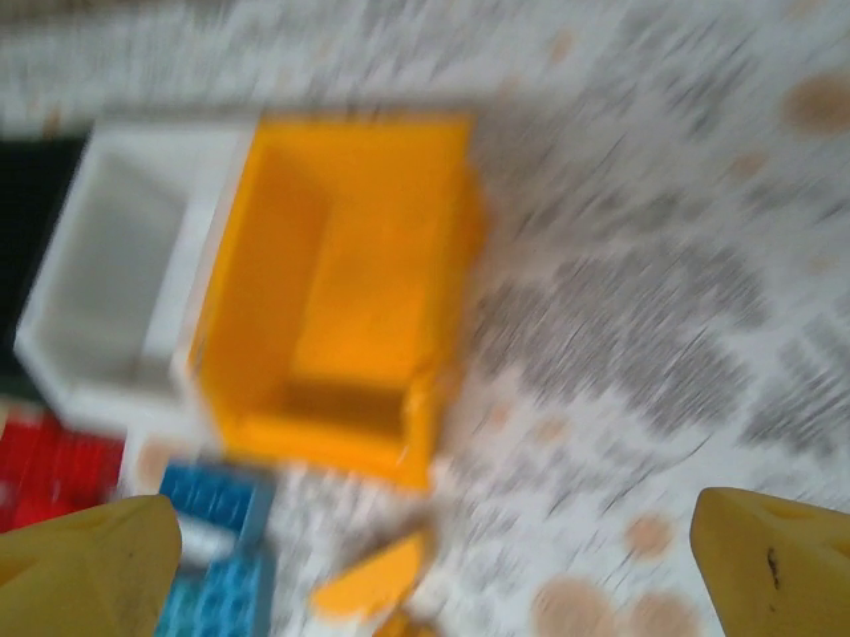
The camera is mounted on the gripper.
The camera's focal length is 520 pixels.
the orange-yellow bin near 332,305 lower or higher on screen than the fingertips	higher
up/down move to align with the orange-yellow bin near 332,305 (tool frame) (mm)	60 down
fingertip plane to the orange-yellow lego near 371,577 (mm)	103
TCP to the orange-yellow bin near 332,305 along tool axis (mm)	231
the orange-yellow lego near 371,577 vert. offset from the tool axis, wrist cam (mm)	147 down
